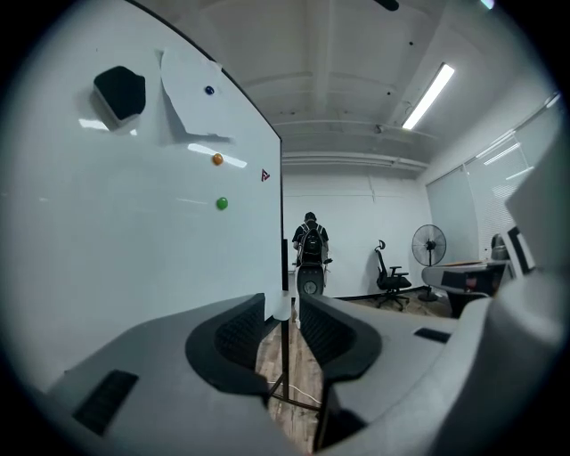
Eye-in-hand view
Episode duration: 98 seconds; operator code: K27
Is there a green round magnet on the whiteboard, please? Yes, there is a green round magnet on the whiteboard.
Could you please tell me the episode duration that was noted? 98 seconds
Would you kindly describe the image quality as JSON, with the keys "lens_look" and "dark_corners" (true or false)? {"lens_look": "wide-angle fisheye", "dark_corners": true}
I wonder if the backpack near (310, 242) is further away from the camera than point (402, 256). no
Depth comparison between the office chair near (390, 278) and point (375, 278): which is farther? point (375, 278)
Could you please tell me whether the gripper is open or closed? The gripper is open, with a gap between its two black fingers.
